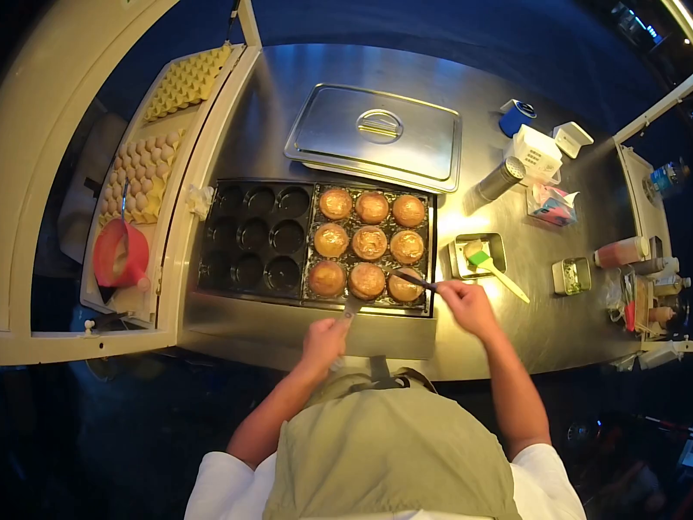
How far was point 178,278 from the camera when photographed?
1.959 ft

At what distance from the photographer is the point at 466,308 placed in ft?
1.334

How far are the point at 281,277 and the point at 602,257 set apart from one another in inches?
38.15

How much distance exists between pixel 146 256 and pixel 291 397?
0.499 meters

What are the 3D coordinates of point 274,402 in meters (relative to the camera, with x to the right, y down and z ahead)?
(-0.125, 0.235, 0.389)

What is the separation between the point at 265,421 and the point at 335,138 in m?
0.628

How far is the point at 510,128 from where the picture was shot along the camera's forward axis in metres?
0.638

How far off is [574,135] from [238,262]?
115.1 centimetres

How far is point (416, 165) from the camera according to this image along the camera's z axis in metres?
0.605

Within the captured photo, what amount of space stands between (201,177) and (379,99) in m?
0.537

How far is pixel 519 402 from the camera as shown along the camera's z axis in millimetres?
316

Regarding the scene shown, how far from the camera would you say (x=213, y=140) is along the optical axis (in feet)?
2.196

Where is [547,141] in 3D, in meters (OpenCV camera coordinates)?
(0.571, -0.350, 0.550)

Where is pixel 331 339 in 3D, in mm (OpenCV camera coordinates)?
(-27, 137, 448)

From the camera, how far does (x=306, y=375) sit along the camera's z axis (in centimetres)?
40.6

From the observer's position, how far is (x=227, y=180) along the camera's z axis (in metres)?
0.644

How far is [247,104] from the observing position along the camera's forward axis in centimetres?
79.0
